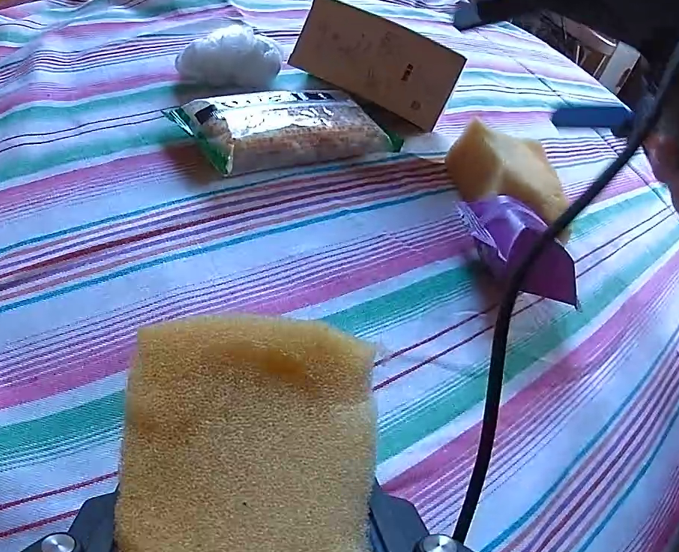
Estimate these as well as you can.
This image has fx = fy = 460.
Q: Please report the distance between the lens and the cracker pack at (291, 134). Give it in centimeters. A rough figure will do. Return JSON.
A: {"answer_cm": 21}
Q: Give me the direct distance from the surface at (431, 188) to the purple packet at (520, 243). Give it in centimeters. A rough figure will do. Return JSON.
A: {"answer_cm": 8}
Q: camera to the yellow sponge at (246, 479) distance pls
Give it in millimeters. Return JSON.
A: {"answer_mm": 80}
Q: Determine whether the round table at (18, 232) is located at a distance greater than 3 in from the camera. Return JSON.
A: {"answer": true}
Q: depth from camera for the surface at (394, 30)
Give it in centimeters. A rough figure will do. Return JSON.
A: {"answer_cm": 24}
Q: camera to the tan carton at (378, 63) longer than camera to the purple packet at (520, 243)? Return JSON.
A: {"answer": true}
